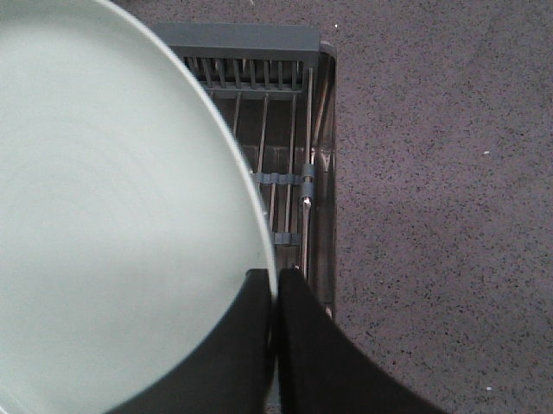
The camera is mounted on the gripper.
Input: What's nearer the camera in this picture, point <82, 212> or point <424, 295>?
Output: point <82, 212>
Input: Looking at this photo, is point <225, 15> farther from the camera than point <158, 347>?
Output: yes
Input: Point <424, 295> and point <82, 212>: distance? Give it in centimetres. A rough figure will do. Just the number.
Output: 28
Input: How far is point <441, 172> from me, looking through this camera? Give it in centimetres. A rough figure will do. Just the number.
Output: 40
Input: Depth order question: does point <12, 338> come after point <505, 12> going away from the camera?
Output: no
